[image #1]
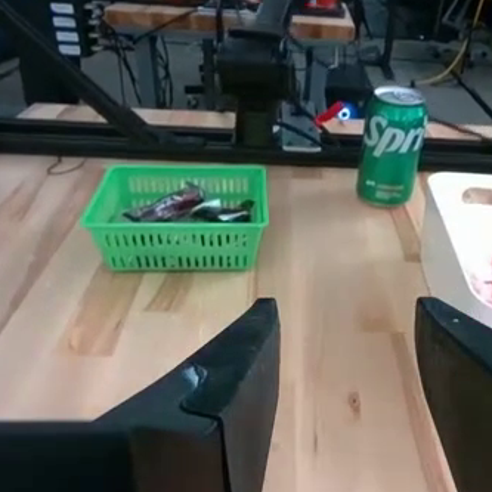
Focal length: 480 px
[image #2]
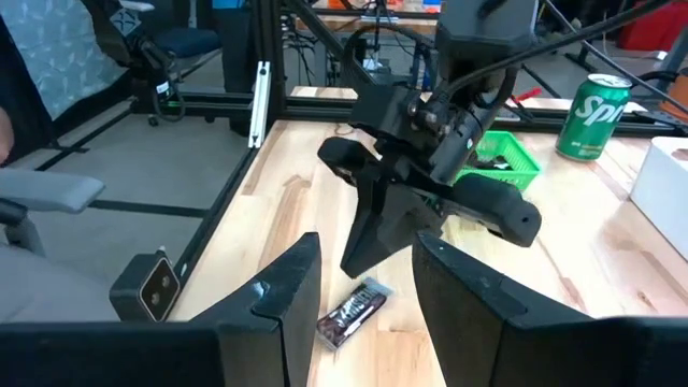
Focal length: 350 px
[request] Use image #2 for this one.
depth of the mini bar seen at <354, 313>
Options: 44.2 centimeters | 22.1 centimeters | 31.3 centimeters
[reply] 31.3 centimeters
